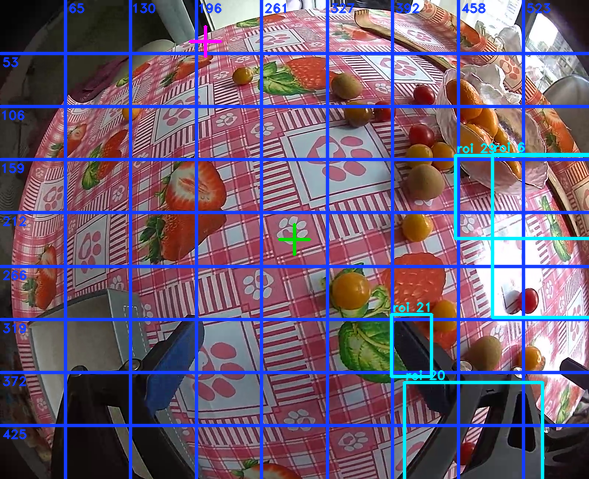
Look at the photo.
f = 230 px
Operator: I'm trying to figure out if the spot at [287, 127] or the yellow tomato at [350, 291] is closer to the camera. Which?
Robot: In this photo, of the spot at [287, 127] and the yellow tomato at [350, 291], the one closer to the camera is the yellow tomato at [350, 291].
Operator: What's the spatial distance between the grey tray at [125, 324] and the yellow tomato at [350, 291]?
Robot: From the grey tray at [125, 324] to the yellow tomato at [350, 291] it is 14.8 centimetres.
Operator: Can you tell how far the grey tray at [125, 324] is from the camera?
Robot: The grey tray at [125, 324] lies at roughly 11.5 centimetres from the camera.
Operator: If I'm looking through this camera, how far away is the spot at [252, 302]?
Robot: From where the picture was taken, the spot at [252, 302] is about 13.9 centimetres away.
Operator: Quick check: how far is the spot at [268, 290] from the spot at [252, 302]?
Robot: Taking depth into account, the spot at [268, 290] and the spot at [252, 302] are 1.4 centimetres apart.
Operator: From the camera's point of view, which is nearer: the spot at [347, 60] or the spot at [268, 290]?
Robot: Between the spot at [347, 60] and the spot at [268, 290], the one that comes first in depth is the spot at [268, 290].
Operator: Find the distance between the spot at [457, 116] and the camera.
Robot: The camera is separated from the spot at [457, 116] by 13.2 centimetres.
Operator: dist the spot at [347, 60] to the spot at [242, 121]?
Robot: The vector from the spot at [347, 60] to the spot at [242, 121] has a length of 15.0 centimetres.
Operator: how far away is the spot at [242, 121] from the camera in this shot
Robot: Along the camera's viewing axis, the spot at [242, 121] is 17.5 centimetres out.
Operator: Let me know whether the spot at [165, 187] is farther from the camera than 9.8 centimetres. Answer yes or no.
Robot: yes
